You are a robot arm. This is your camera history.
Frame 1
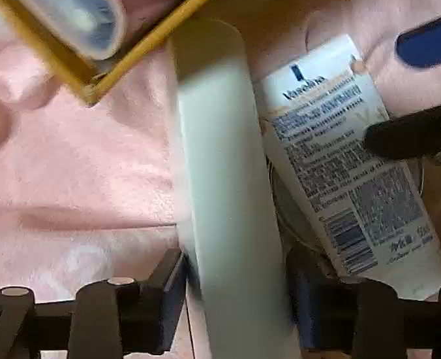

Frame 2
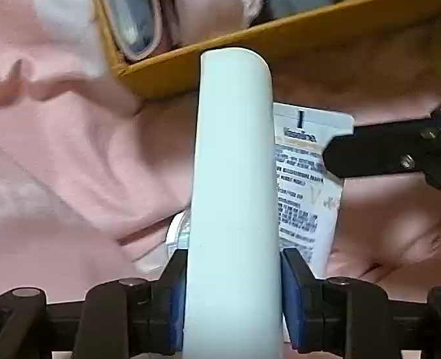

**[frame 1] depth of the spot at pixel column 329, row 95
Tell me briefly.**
Its depth is about 166 mm.

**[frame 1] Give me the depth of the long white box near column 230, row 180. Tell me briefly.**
Somewhere near 137 mm.

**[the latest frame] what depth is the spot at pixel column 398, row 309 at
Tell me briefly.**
The camera is 96 mm from the spot at pixel column 398, row 309.

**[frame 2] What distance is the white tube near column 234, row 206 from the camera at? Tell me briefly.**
Looks like 133 mm.

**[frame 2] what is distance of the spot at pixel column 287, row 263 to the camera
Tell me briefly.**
Approximately 134 mm.

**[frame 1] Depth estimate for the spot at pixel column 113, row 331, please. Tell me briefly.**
Its depth is about 84 mm.

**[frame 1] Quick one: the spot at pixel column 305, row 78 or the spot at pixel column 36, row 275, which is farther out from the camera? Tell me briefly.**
The spot at pixel column 305, row 78.

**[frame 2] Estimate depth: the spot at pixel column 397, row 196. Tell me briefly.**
It's about 299 mm away.

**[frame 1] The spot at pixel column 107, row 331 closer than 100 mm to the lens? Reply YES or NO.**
YES

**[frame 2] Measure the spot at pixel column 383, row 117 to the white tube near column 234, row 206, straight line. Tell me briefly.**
Around 220 mm, point to point.

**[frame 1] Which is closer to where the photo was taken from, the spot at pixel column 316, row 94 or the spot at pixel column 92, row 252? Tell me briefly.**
That's the spot at pixel column 92, row 252.

